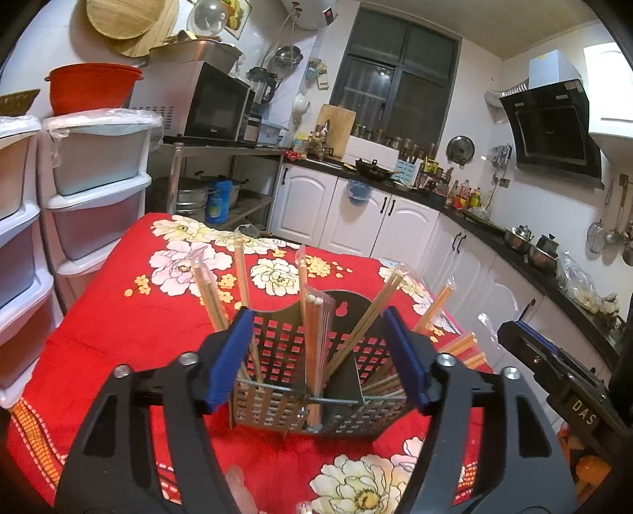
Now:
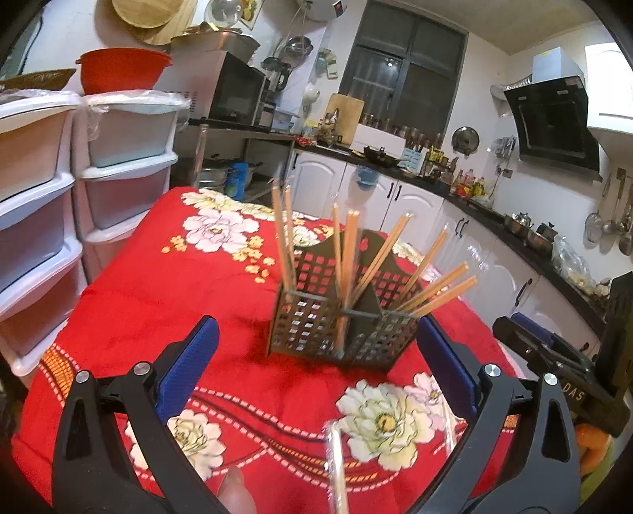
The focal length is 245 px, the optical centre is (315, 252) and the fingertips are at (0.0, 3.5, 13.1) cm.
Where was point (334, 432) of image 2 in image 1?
[305, 512]
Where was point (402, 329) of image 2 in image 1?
[389, 408]
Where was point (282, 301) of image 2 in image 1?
[237, 388]
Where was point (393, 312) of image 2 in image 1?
[375, 397]
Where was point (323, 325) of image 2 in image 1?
[290, 410]
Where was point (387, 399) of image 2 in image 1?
[370, 473]
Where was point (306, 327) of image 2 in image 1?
[270, 409]
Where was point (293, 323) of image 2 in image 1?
[254, 405]
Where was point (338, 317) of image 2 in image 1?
[307, 404]
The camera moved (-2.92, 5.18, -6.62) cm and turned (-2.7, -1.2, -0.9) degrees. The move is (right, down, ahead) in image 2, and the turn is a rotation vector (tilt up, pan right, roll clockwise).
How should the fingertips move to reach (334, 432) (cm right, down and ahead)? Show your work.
Match in image 1: (305, 512)
Lens distortion: too large to triangulate
Depth ≈ 20.3 cm
Right of the camera ≈ 1.9 cm
Down from the camera ≈ 18.7 cm
Offset = (right, down, depth) − fingertips = (1.9, 18.7, 20.3) − (0.0, 3.5, 13.1) = (1.9, 15.2, 7.2) cm
Between the fingers? no
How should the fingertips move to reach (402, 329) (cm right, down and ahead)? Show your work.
Match in image 1: (389, 408)
Lens distortion: too large to triangulate
Depth ≈ 26.3 cm
Right of the camera ≈ 10.2 cm
Down from the camera ≈ 9.0 cm
Offset = (right, down, depth) − fingertips = (10.2, 9.0, 26.3) − (0.0, 3.5, 13.1) = (10.2, 5.5, 13.2) cm
Between the fingers? no
